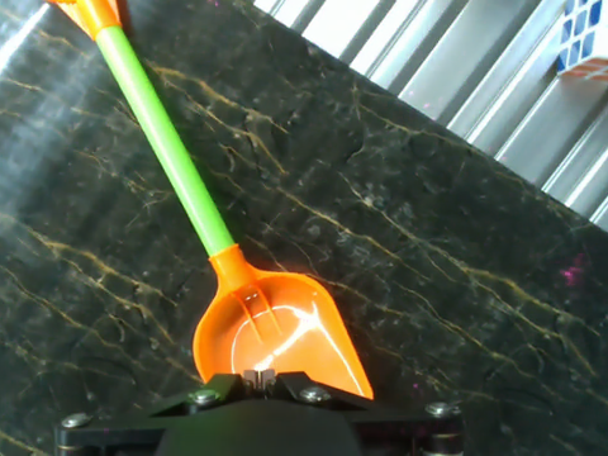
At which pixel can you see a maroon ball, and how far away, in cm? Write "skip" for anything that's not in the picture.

skip

Tell me how far into the scene the surface at 430,161 sits, measured from the camera. Use cm.

Approximately 40.6 centimeters

how far apart the surface at 161,205 and the surface at 394,361
Use cm.

Approximately 20.1 centimeters

need distance the shaft at pixel 165,139 to the surface at 357,270
Use cm. Write "skip" for anything that's not in the picture.

Approximately 16.2 centimeters

